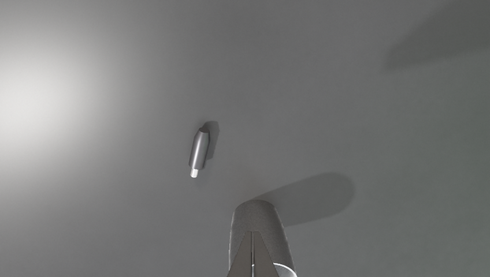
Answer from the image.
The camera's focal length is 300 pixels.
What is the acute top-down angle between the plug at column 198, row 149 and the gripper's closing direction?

74°

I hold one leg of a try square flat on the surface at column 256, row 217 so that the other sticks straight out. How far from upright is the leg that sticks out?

85°

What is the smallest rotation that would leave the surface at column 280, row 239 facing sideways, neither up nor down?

2°

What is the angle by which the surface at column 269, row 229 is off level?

87°

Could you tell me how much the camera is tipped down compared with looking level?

59°

